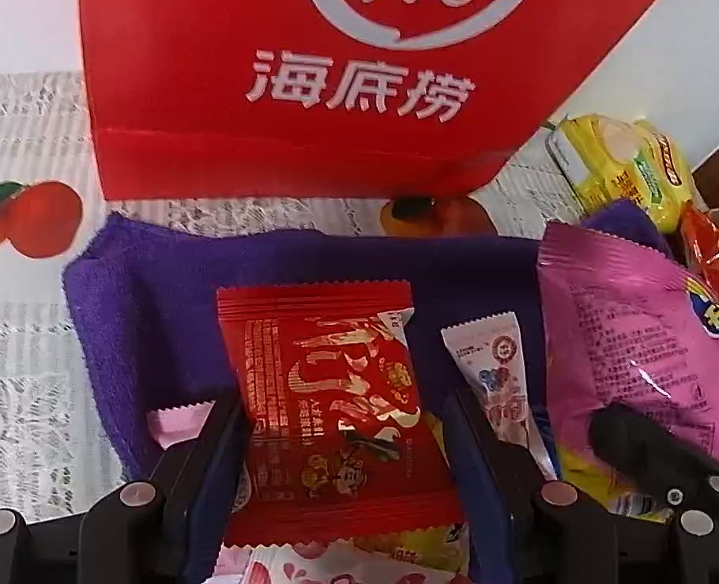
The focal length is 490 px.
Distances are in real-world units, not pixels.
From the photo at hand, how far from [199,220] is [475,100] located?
147mm

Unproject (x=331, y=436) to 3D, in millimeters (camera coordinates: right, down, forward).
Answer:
(-6, 32, 106)

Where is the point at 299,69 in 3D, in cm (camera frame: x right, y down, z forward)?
(-2.2, -8.5, 17.1)

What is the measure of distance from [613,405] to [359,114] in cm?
15.4

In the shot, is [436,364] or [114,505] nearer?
[114,505]

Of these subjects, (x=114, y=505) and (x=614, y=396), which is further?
(x=614, y=396)

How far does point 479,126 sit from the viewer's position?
8.89 inches

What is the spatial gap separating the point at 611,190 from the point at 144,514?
1.187 ft

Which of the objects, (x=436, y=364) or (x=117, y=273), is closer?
(x=117, y=273)

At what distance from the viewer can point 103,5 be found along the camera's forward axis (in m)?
0.125

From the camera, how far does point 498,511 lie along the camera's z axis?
0.077 m

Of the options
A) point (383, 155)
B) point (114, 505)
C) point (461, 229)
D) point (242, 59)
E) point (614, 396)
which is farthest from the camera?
point (461, 229)

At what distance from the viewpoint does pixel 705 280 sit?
0.336 meters

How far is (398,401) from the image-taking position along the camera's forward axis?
111mm

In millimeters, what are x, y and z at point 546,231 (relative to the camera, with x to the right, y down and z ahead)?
(58, -18, 142)

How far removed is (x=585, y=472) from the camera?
14.3cm

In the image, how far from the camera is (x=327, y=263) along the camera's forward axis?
0.690ft

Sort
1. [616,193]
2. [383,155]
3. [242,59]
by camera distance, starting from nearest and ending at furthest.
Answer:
[242,59] < [383,155] < [616,193]

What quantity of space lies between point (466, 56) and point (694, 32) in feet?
1.097

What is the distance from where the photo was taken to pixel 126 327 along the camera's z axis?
0.532ft

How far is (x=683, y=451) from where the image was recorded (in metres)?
0.111

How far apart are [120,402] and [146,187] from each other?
0.387 ft

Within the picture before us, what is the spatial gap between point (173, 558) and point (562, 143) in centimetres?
38.5
